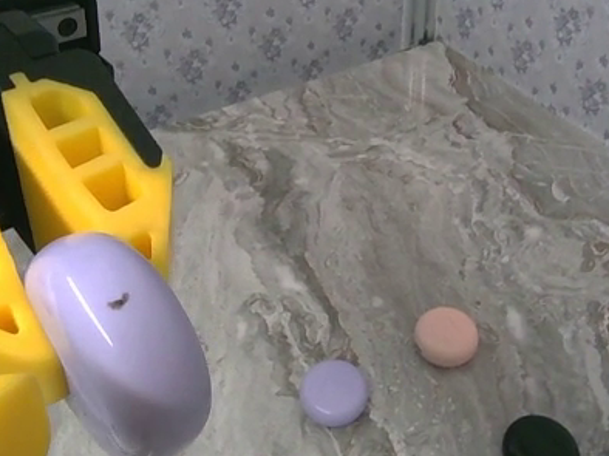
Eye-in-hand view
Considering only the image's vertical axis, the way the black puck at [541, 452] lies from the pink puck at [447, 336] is down.
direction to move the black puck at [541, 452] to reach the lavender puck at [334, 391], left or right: left
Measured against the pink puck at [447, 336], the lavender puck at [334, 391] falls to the left in the image.
